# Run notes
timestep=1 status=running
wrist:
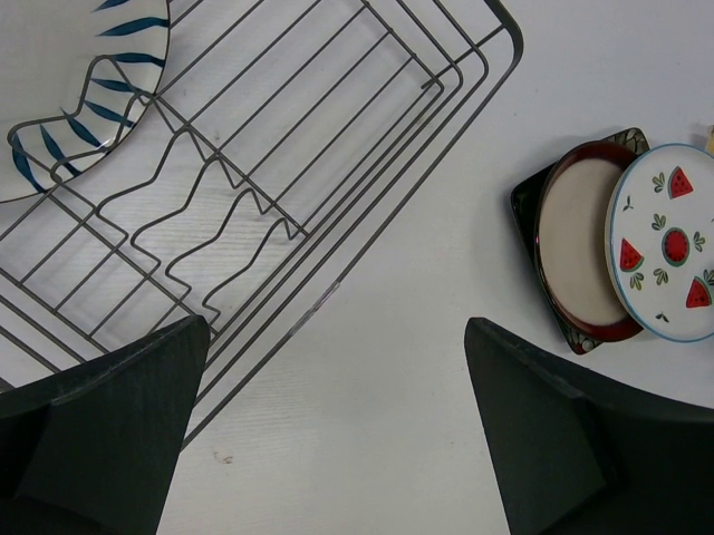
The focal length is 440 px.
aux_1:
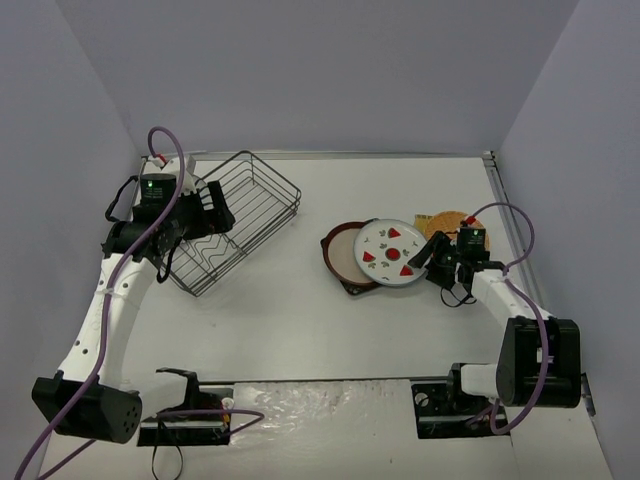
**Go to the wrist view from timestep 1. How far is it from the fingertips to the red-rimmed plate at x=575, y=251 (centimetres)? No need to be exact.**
35 centimeters.

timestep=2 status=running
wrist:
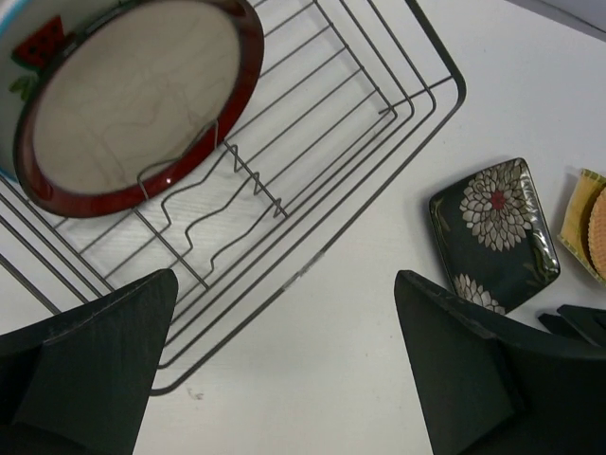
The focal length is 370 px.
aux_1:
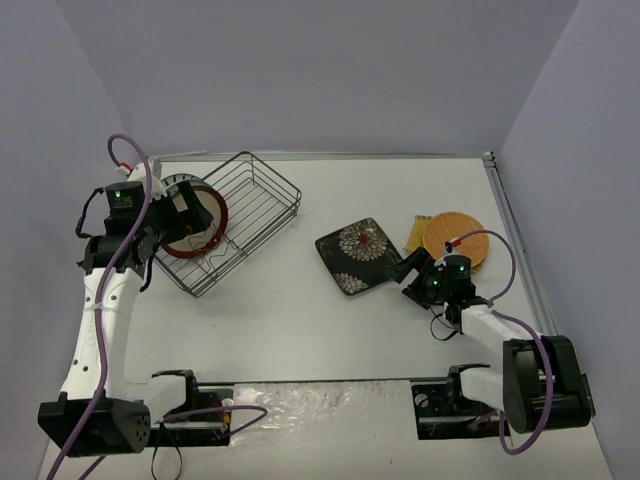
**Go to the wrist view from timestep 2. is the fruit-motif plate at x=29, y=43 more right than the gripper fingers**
no

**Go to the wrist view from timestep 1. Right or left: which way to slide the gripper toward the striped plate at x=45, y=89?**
I'm going with left.

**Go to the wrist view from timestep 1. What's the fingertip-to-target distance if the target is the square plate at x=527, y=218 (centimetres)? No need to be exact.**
I'd put it at 32 centimeters.

